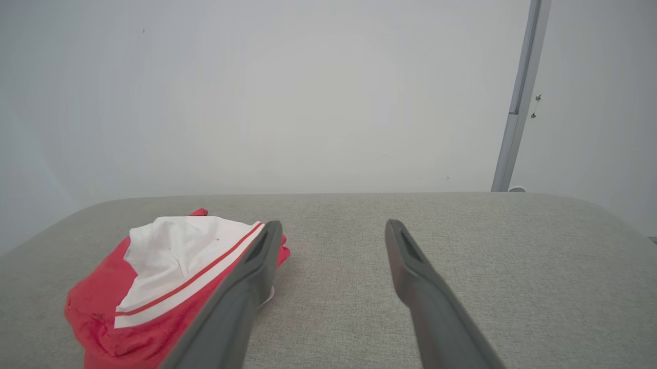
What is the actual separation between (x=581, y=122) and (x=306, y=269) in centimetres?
70.2

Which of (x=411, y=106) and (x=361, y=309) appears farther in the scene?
(x=411, y=106)

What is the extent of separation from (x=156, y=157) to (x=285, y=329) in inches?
26.00

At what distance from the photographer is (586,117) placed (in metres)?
0.554

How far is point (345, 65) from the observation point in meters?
0.526

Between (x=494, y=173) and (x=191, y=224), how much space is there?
61.6 centimetres

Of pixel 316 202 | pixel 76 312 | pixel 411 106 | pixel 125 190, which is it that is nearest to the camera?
pixel 76 312

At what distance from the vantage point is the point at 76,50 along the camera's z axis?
59.2 centimetres

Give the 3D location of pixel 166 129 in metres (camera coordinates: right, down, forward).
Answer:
(-0.418, -0.142, 0.652)

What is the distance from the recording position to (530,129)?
1.915 ft

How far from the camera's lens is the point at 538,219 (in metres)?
0.359

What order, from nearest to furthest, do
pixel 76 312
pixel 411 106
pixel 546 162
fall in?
pixel 76 312 → pixel 411 106 → pixel 546 162

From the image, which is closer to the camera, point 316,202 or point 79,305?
point 79,305

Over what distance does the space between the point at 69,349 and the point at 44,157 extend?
844mm

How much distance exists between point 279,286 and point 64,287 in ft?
1.011

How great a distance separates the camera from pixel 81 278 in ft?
1.119

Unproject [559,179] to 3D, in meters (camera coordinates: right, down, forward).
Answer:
(0.585, -0.015, 0.626)

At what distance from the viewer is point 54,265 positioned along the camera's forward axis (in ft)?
1.231

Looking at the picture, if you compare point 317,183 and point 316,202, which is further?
point 317,183

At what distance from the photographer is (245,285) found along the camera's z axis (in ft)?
0.259

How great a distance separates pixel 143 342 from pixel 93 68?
726 mm

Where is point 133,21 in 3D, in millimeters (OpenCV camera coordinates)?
(-432, -363, 544)

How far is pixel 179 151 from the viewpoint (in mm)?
676
